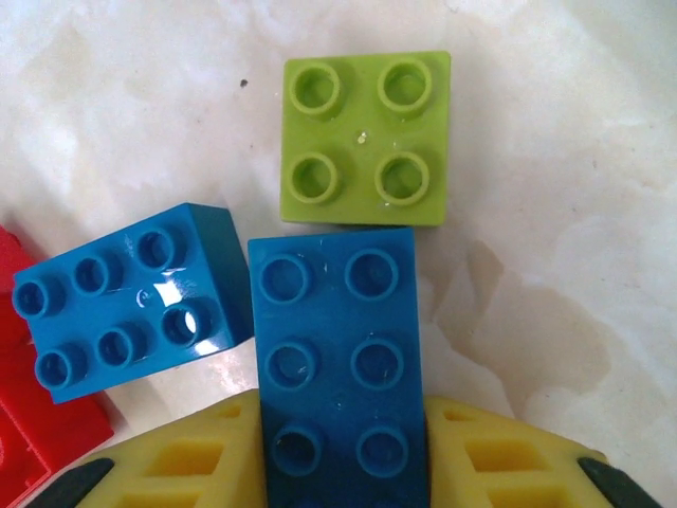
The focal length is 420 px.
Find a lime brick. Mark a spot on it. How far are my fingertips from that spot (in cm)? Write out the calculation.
Where the fingertips would meet: pixel (341, 415), depth ≈ 9.3 cm
Lime brick: pixel (365, 119), depth ≈ 7.6 cm
Forward = object depth - fingertip depth = 7.6 - 9.3 = -1.7 cm
Right of the fingertips ≈ 0.4 cm
Down from the fingertips ≈ -6.1 cm
Straight-line distance = √(forward² + right² + down²) = √((-1.7)² + 0.4² + (-6.1)²) = 6.3 cm
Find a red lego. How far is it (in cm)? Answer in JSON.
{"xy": [43, 434], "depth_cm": 9.4}
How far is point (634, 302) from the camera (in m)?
0.087
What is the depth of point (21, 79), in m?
0.114
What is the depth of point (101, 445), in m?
0.111
